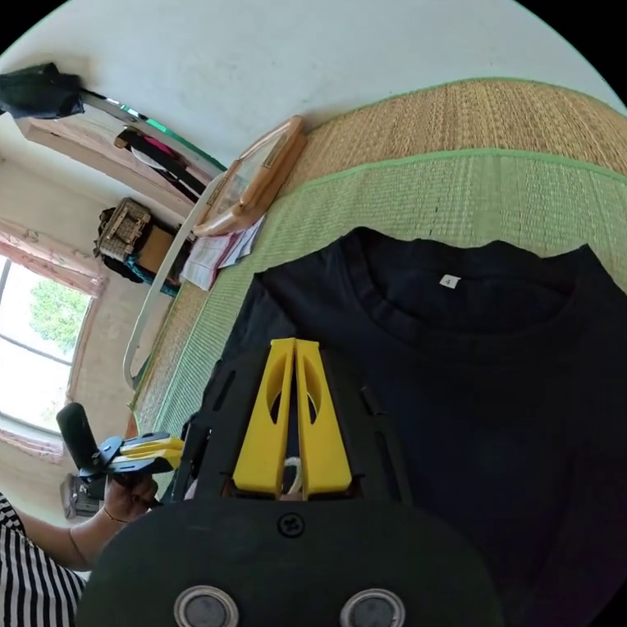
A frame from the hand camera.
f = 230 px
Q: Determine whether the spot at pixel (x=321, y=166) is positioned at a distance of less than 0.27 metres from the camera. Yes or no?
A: No.
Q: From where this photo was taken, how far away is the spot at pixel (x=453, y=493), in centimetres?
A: Approx. 10.9 centimetres.
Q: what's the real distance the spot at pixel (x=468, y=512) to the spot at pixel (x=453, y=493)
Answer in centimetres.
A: Approx. 1.8 centimetres.
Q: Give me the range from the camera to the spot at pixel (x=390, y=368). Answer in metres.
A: Approx. 0.182 metres.
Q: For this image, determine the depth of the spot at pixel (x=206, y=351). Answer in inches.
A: Approx. 16.4 inches.
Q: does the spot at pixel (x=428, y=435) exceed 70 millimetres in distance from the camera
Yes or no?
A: Yes.
